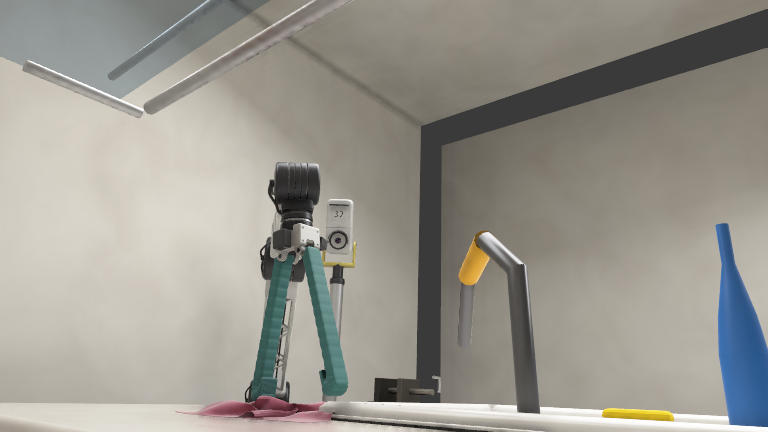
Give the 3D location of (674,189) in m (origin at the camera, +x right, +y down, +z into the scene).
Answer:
(1.590, -0.145, 2.918)

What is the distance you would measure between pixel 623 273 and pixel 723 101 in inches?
41.97

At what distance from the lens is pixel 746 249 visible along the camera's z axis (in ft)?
8.63

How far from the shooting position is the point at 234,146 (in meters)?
2.46

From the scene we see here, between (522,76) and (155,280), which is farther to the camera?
(522,76)

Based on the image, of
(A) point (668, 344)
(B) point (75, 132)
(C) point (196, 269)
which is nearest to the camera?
(B) point (75, 132)

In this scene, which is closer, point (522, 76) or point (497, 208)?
point (522, 76)

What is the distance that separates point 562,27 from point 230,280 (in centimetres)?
202.9

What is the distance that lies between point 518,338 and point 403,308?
2.50 m

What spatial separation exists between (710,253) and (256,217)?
2.28 metres

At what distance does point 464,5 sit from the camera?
2567 millimetres

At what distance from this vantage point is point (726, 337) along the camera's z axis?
0.86m

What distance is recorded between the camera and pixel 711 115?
2.90 meters

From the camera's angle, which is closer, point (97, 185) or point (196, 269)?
point (97, 185)

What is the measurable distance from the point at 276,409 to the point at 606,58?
8.891 ft

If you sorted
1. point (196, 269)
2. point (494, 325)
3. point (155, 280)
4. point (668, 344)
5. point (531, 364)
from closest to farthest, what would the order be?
point (531, 364) → point (155, 280) → point (196, 269) → point (668, 344) → point (494, 325)

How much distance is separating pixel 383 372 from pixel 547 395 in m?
0.96

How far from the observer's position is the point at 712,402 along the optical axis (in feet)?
8.38

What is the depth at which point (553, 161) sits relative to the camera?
343.2 cm

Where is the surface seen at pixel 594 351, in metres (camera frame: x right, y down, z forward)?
(1.168, 0.752, 2.960)

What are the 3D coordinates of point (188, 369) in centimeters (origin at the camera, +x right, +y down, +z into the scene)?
(-77.1, 60.6, 210.4)

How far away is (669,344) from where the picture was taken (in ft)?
8.97

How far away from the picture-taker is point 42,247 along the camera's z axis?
178.1 cm
